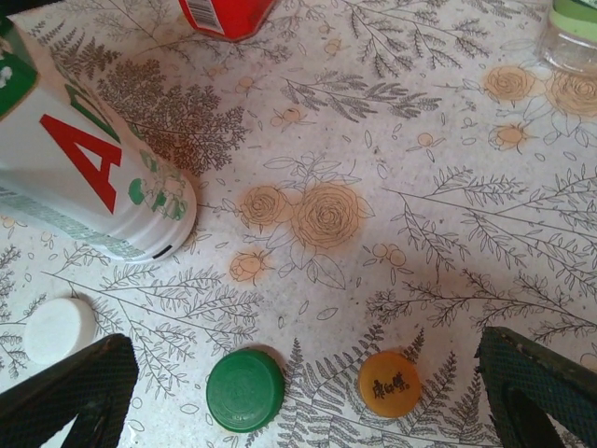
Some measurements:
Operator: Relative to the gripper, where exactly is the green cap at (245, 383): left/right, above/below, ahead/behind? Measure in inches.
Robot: Left: 1.2 inches; down: 3.2 inches; forward: 2.3 inches.
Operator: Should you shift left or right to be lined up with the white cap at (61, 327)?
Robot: Left.
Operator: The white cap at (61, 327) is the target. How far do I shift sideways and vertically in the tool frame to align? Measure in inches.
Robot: Left: 5.7 inches; down: 3.0 inches.
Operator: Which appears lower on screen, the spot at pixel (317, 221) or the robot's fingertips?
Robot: The robot's fingertips.
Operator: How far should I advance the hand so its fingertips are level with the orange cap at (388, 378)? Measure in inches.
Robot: Roughly 2.0 inches.
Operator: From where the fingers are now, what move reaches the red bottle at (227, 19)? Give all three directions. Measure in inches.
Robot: Left: 2.1 inches; up: 3.5 inches; forward: 8.7 inches.
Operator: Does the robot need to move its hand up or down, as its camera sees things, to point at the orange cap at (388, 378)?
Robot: Down.
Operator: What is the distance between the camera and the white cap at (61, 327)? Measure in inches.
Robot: Roughly 8.4 inches.
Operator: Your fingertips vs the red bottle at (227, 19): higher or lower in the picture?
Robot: Lower.
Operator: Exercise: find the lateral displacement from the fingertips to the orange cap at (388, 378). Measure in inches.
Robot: Right: 1.6 inches.
